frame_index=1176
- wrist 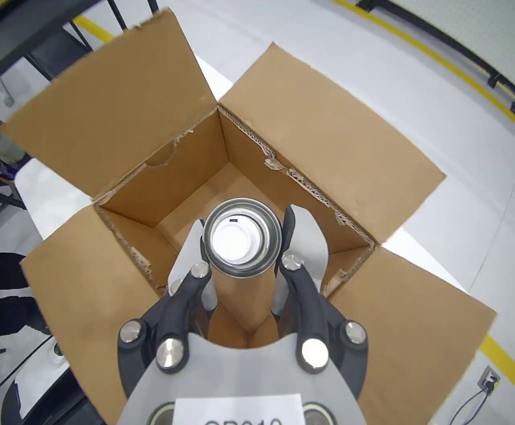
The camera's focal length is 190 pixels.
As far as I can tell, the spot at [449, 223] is 40.4 inches from the camera.
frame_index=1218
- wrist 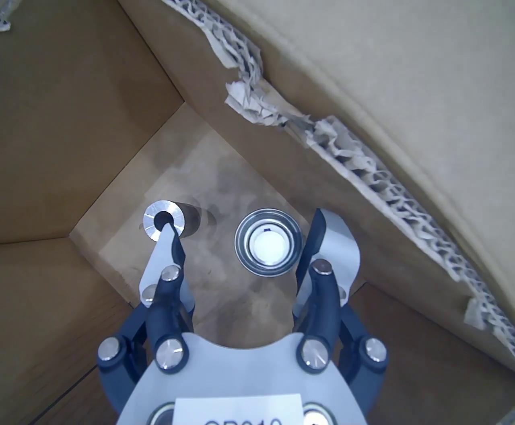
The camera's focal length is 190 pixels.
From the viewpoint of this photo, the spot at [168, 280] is 3.3 inches away.
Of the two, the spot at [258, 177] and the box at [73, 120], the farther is the spot at [258, 177].
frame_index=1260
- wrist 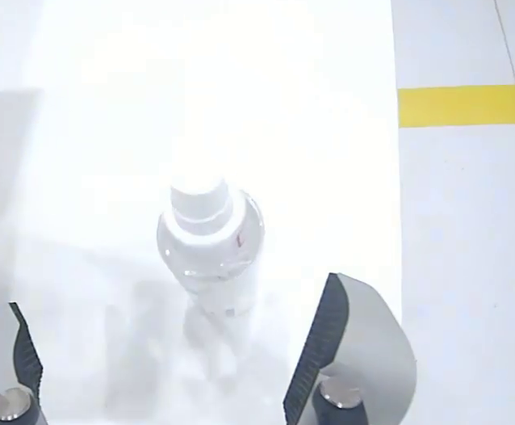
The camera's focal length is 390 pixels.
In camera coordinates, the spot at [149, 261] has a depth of 8.9 inches.
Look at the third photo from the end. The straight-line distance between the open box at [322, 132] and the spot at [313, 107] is 1.5 inches.
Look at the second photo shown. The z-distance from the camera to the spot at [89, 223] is 9.1 inches.
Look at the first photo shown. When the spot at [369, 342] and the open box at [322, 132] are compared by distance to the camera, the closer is the spot at [369, 342].
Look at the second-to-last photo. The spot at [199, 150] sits 8.9 inches from the camera.
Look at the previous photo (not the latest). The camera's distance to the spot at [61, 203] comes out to 7.5 inches.
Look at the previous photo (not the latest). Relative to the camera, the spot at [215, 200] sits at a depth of 8.9 inches.
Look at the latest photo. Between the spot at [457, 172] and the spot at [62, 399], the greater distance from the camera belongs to the spot at [457, 172].
